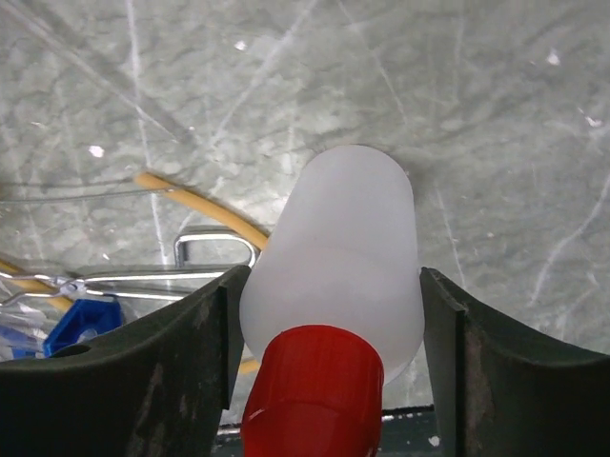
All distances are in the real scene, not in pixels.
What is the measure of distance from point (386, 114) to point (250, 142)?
6.8cm

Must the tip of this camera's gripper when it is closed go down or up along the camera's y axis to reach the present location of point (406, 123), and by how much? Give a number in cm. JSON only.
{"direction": "up", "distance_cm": 6.7}

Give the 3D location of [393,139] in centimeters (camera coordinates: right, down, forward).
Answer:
(4.2, -4.2, 19.3)

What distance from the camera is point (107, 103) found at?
0.696ft

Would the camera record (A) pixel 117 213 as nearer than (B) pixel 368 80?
No

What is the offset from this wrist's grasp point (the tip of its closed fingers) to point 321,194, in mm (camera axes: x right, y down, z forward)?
(-5, -31, 6)

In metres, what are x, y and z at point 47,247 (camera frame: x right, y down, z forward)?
(-0.155, 0.011, 0.267)

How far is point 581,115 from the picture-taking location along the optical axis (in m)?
0.170

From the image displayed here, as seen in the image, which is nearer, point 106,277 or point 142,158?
point 142,158

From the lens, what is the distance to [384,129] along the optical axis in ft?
0.628

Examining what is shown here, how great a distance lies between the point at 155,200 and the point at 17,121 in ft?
0.251

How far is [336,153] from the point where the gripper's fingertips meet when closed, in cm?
6.8

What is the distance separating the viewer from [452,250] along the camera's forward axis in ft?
0.712

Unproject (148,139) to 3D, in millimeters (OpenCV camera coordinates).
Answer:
(-78, -45, 217)

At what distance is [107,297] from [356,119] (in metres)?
0.198

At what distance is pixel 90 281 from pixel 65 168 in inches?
2.98

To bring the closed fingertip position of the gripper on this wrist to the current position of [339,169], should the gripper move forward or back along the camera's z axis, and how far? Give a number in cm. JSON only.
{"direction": "forward", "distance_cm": 2.4}

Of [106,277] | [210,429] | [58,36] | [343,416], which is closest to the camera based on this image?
[343,416]

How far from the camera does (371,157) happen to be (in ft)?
0.615

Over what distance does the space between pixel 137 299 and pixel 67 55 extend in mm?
145

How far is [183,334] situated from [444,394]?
0.227 ft

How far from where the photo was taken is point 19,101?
8.68 inches

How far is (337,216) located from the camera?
138mm

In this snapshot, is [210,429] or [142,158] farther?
[142,158]

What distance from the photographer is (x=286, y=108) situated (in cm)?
19.5

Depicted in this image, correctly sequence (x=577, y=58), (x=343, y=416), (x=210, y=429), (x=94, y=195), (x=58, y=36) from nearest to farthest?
(x=343, y=416) < (x=210, y=429) < (x=577, y=58) < (x=58, y=36) < (x=94, y=195)

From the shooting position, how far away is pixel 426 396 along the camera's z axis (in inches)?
10.95
